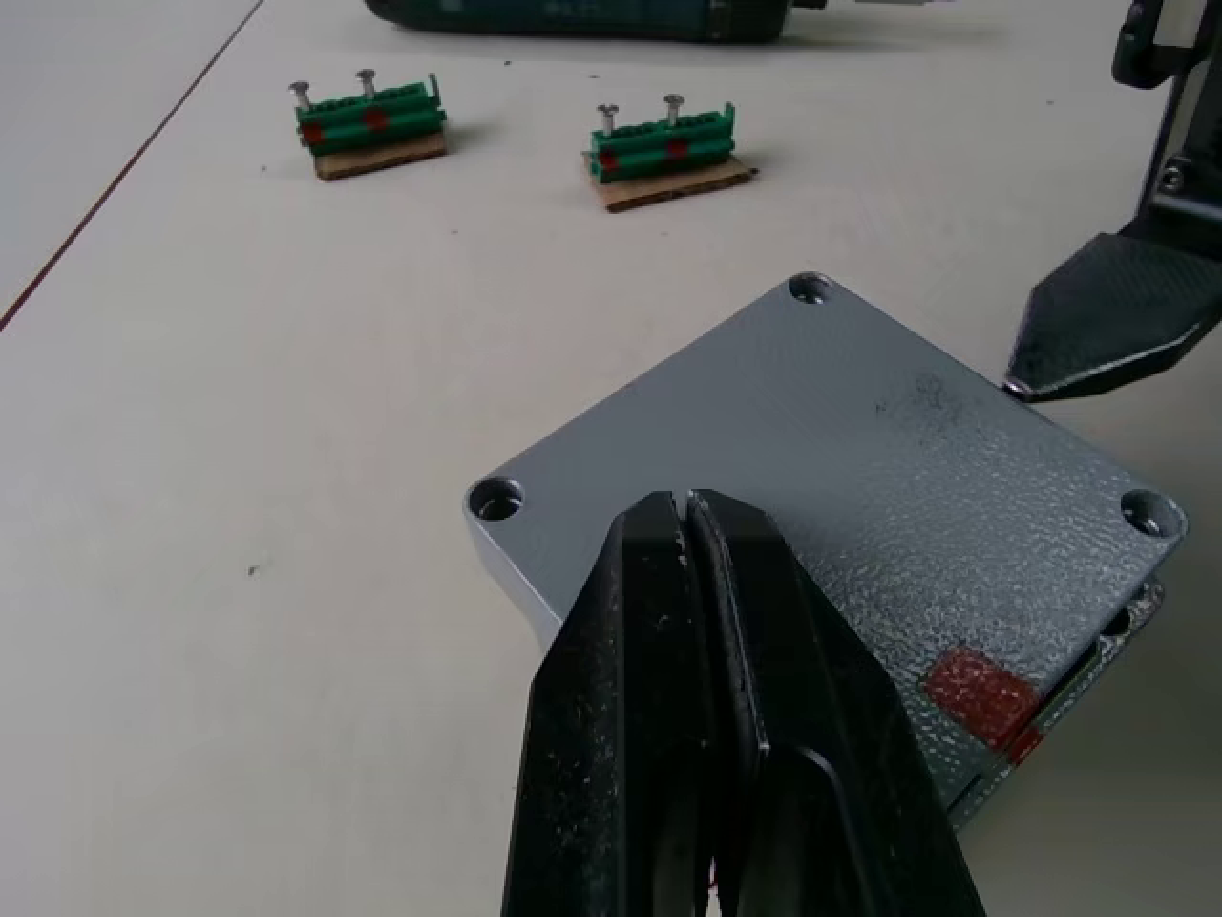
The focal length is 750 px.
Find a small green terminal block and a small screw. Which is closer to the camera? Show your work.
Small green terminal block: pixel (684, 142), depth ≈ 22.9 cm
Small screw: pixel (1173, 176), depth ≈ 14.0 cm
Comparison: 14.0 < 22.9
Answer: small screw
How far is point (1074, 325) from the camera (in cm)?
13.9
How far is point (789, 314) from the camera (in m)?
0.131
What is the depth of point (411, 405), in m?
0.186
